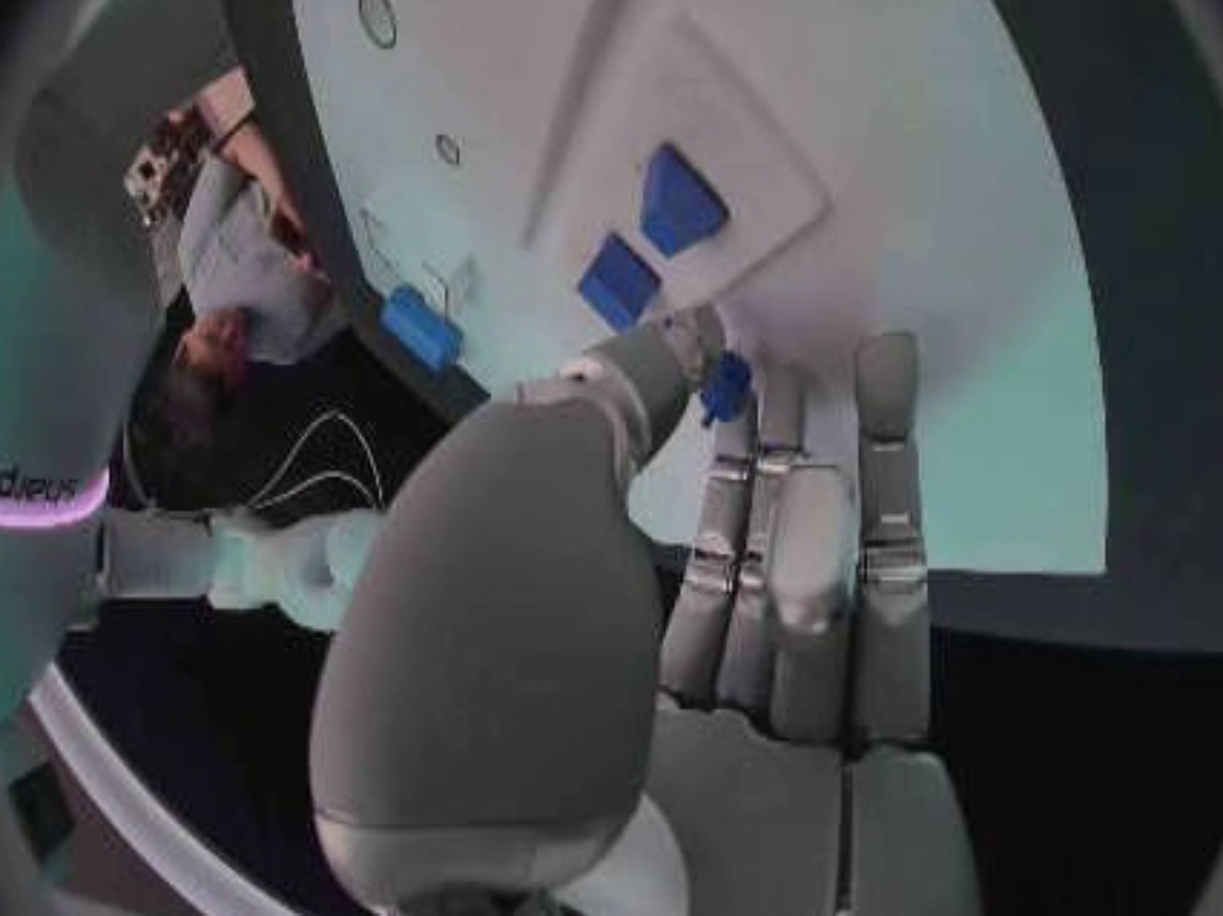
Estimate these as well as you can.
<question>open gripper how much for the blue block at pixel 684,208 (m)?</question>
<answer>0.019</answer>
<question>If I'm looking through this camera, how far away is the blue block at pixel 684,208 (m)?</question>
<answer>0.086</answer>
